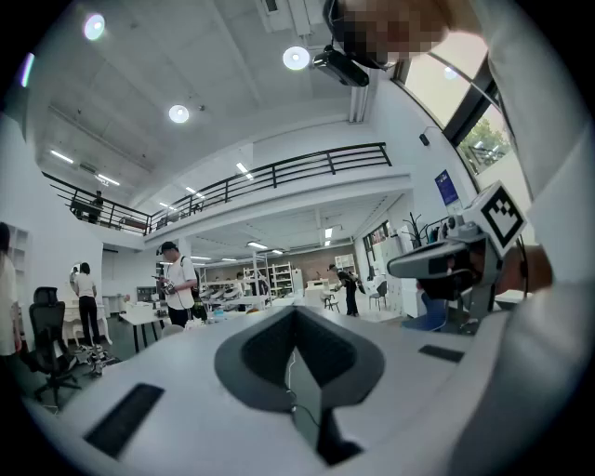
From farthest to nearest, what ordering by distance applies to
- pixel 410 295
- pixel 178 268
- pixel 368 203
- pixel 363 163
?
pixel 368 203 > pixel 363 163 > pixel 410 295 > pixel 178 268

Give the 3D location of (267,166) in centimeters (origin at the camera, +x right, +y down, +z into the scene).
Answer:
(-66.7, -167.6, 305.0)

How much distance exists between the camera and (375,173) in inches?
91.50

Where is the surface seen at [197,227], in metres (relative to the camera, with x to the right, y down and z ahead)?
(-2.364, -0.254, 2.965)

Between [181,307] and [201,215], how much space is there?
212.6 centimetres

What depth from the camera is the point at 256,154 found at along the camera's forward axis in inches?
134.17

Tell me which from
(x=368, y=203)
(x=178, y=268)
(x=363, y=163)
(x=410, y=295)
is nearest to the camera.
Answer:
(x=178, y=268)

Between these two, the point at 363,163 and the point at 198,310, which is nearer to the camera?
the point at 198,310

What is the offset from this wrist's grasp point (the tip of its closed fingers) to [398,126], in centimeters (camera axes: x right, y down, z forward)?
(207.6, -230.9, 188.8)

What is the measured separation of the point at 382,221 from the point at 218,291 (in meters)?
5.12

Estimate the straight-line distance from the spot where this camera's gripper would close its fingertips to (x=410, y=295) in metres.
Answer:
3.05

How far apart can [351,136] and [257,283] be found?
416.7 centimetres

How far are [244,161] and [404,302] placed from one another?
23.403ft

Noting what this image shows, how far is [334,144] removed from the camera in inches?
119.85

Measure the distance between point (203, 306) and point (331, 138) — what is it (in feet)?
14.72

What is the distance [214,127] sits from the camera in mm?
3377

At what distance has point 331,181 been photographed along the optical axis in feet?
8.02

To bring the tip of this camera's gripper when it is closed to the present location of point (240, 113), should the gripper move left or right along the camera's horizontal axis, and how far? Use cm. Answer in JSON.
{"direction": "left", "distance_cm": 161.4}

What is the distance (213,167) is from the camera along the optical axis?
508.5 cm

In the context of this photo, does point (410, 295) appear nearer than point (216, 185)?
Yes

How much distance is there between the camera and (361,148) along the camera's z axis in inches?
109.43

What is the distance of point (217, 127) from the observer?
132.70 inches

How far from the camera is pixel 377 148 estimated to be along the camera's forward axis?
8.945 ft

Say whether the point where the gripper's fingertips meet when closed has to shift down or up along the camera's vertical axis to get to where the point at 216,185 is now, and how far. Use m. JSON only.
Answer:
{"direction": "up", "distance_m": 1.450}

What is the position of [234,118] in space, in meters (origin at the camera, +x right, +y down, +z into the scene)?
(-1.791, -3.522, 3.174)

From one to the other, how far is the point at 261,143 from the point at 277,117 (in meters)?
0.85

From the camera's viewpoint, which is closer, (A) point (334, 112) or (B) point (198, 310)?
(B) point (198, 310)
